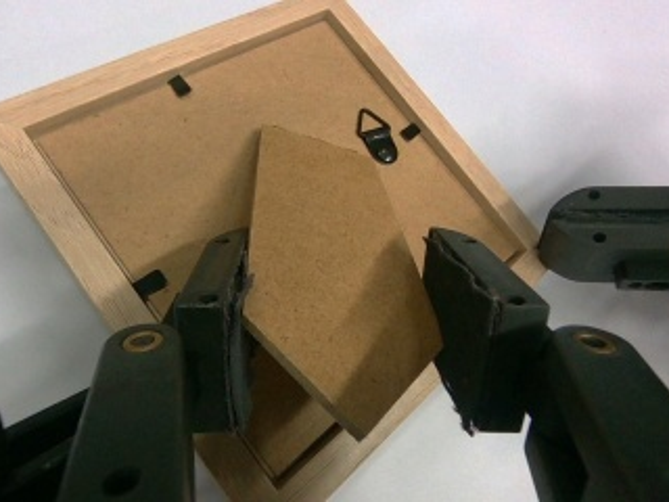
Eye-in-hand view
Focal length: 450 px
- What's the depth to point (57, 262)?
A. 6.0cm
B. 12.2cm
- B
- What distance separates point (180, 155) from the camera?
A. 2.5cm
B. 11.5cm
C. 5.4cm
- B
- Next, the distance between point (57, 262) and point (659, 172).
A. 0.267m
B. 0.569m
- A
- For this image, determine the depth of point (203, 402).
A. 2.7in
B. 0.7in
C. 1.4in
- A
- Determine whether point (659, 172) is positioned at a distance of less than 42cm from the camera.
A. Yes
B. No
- A
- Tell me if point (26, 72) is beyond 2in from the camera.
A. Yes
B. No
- A
